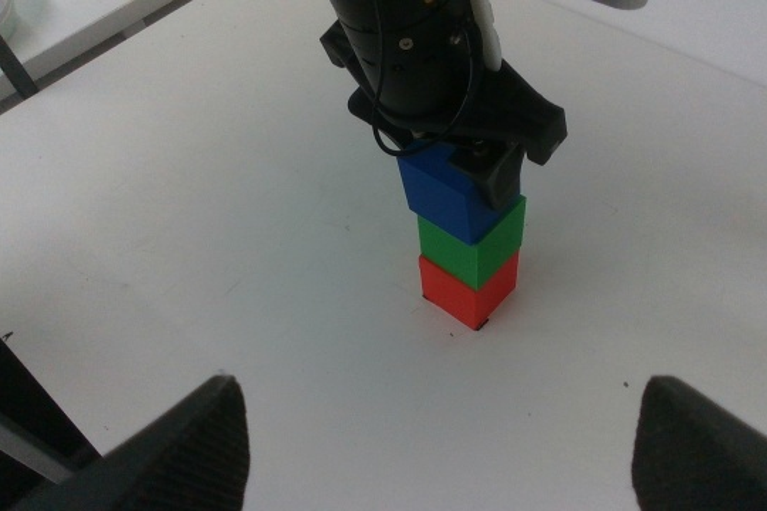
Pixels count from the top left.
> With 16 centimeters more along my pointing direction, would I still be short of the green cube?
Yes.
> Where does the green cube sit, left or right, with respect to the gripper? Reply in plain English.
Aligning the TCP with the green cube requires a shift to the right.
